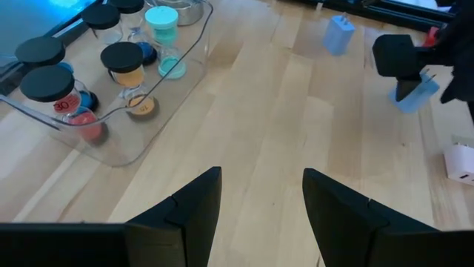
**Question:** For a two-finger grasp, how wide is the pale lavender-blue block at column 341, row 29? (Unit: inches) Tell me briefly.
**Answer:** The estimated width of the pale lavender-blue block at column 341, row 29 is 1.8 in.

